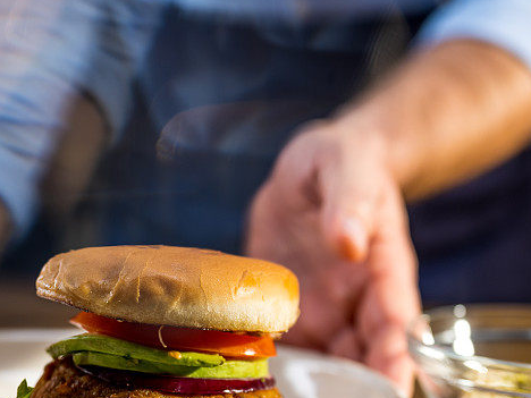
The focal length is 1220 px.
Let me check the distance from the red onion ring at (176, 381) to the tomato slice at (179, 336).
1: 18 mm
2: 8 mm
1
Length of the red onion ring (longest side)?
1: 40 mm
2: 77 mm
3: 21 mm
2
